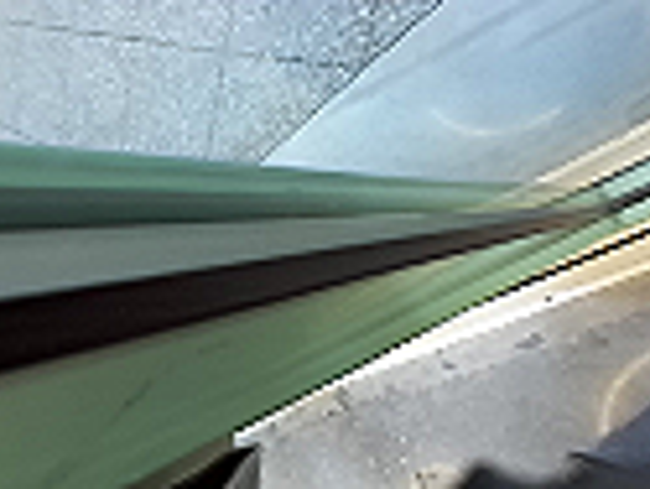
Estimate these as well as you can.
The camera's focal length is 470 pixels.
the spot at pixel (153, 70) z-depth	1290 mm
the spot at pixel (413, 127) distance from viewpoint	1005 mm
the spot at pixel (631, 371) depth estimate	852 mm
the spot at pixel (257, 28) camera distance	1089 mm
more remote of the spot at pixel (340, 429) and the spot at pixel (465, 434)	the spot at pixel (340, 429)
the spot at pixel (101, 455) range from camera	183 mm
the spot at pixel (631, 371) distance from the spot at pixel (413, 127)	644 mm
